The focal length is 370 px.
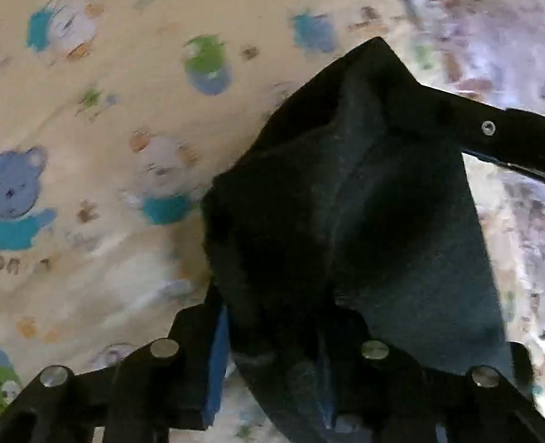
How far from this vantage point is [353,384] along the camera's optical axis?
2.95 inches

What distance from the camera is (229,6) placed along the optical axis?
6.23 inches

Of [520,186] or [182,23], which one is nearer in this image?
[182,23]

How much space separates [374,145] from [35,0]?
14.9cm

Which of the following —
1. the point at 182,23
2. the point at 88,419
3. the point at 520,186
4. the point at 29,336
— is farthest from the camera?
the point at 520,186

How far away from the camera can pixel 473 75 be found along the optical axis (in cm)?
26.4

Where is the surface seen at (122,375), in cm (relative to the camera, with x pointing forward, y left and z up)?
(7.1, 3.2, -3.4)

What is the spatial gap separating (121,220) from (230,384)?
0.074 metres

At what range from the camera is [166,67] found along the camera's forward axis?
0.449 ft

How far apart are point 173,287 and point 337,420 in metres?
0.079

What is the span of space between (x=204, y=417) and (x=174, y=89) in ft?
0.389

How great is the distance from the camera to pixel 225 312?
10.5cm

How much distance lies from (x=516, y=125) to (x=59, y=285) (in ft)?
0.508

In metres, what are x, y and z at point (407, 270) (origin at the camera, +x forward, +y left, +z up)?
(0.139, -0.053, -0.020)

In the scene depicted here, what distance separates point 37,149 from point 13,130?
0.012 meters

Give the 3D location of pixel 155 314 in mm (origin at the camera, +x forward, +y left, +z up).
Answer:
(123, 41, -33)

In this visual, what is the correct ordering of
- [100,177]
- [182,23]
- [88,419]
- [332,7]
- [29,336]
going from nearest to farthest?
[88,419] → [29,336] → [100,177] → [182,23] → [332,7]

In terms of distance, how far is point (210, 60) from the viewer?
0.148 metres

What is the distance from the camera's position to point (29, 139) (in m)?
0.105

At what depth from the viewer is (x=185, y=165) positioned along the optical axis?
0.137 metres

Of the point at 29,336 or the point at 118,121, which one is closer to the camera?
the point at 29,336

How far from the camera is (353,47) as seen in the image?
0.201 metres

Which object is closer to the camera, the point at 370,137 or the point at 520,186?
the point at 370,137
